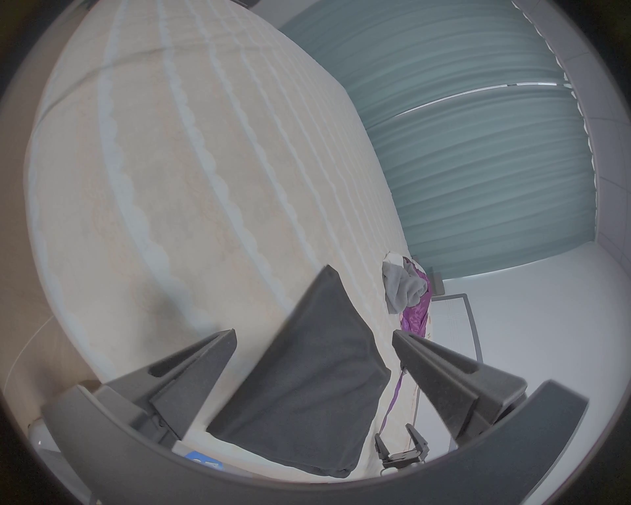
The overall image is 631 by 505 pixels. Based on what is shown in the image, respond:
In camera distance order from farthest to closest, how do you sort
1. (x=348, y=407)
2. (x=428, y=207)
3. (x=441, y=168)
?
(x=428, y=207)
(x=441, y=168)
(x=348, y=407)

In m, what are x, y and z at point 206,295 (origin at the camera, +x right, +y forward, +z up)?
(-0.084, 0.116, -0.033)

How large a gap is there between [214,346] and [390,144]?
5.625ft

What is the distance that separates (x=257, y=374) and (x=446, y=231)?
184.4cm

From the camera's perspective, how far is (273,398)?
0.12 m

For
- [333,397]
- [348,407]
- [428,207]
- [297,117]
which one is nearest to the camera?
[333,397]

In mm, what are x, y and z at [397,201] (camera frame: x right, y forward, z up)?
(782, 1494, 492)

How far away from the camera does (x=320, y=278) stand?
22.5cm

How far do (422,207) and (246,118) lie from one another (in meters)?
1.66

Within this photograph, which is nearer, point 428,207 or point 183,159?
point 183,159

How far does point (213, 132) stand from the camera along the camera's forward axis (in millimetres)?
138

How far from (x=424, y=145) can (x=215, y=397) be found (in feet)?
5.82

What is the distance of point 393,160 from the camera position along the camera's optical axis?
4.364 ft

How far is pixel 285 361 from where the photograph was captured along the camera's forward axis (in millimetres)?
142

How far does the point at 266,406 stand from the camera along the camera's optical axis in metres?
0.11

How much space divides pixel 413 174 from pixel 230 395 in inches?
68.04

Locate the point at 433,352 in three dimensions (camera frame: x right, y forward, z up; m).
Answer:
(0.051, 0.058, -0.043)

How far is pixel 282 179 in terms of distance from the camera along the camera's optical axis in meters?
0.21

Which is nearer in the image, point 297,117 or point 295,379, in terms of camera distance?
point 295,379

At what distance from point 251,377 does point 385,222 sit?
738 mm

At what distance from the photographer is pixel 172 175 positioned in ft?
0.34

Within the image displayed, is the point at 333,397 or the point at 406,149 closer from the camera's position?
the point at 333,397

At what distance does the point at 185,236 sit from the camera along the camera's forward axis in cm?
11.0
